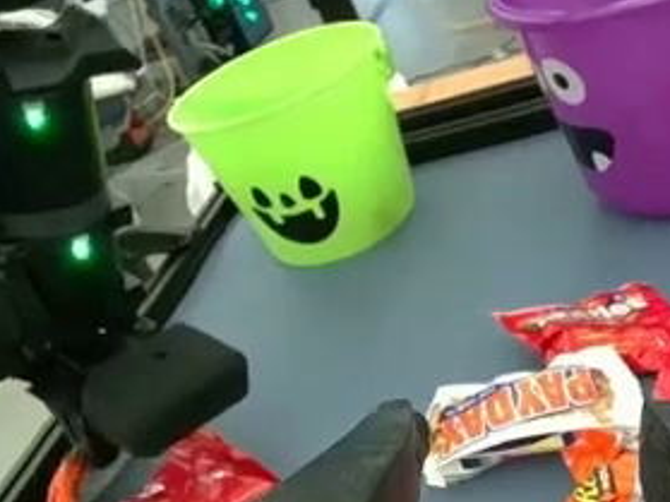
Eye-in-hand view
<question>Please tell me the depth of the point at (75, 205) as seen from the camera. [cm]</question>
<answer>33.3 cm</answer>
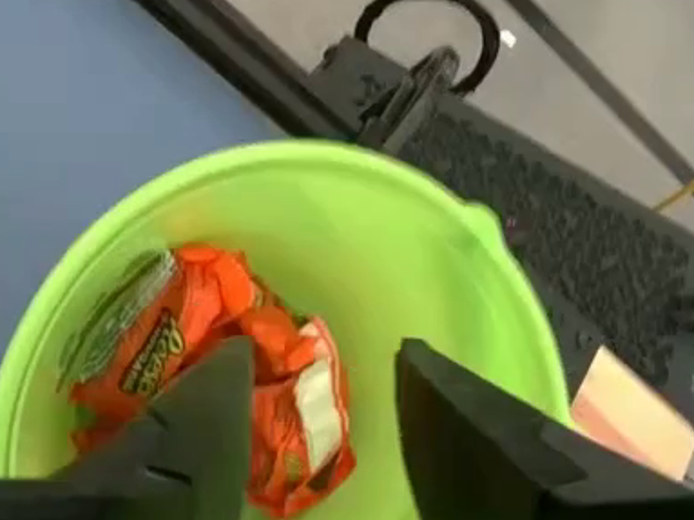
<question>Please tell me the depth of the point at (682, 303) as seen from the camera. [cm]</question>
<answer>79.5 cm</answer>
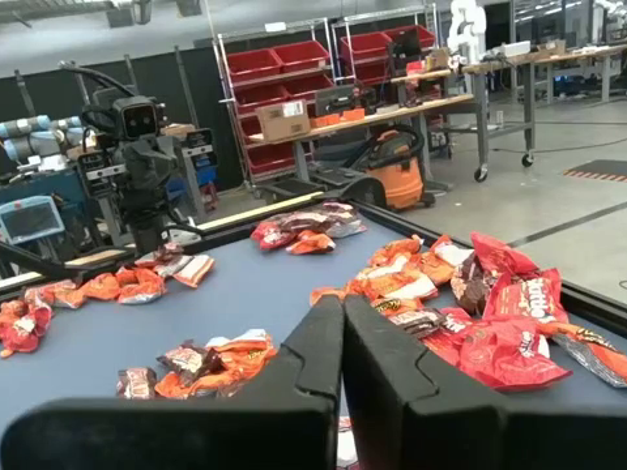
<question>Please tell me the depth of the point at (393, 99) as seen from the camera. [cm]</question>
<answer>411.7 cm</answer>
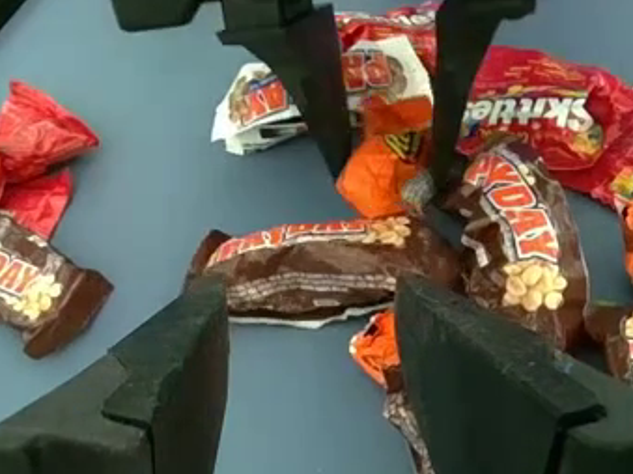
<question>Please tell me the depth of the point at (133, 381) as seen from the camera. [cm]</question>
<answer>6.7 cm</answer>
